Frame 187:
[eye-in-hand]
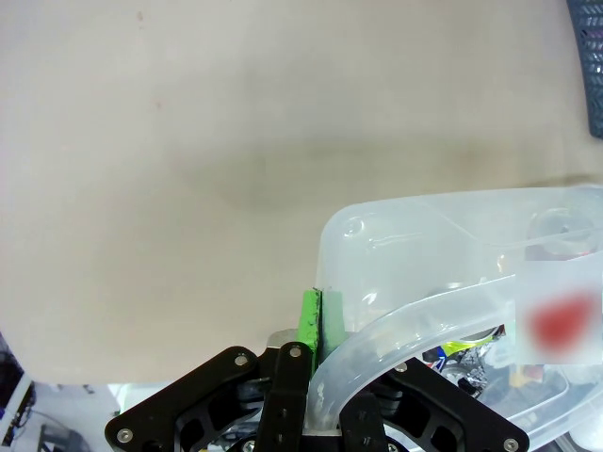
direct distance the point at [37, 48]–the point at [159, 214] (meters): 0.226
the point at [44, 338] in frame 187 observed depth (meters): 0.357
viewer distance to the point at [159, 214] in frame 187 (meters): 0.324
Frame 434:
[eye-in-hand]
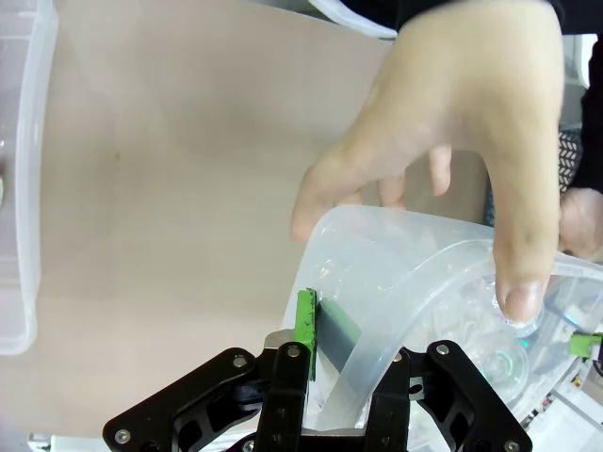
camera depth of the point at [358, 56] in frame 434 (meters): 0.352
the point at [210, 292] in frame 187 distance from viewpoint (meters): 0.369
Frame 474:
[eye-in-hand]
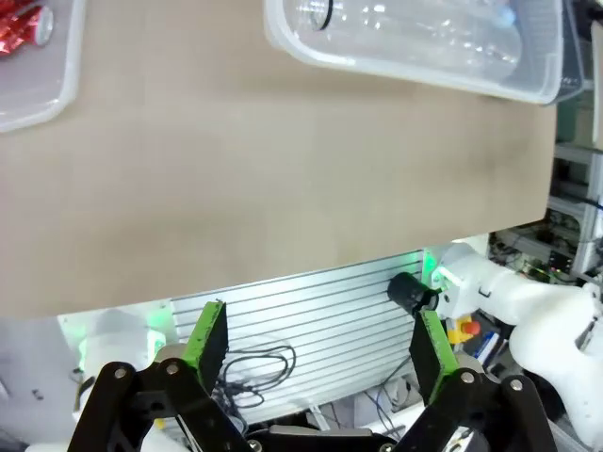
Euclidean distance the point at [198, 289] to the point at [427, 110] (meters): 0.465
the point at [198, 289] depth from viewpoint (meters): 0.483
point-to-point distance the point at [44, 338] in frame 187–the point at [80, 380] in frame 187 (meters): 0.086
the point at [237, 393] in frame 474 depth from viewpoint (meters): 0.730
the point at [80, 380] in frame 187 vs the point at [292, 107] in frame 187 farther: point at [80, 380] in frame 187
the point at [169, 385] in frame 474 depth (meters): 0.087
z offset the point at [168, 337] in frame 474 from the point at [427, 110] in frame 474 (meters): 0.099
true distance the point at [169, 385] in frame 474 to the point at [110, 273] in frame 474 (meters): 0.414
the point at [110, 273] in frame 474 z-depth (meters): 0.430
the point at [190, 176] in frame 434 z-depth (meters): 0.332
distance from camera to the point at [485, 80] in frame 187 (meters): 0.322
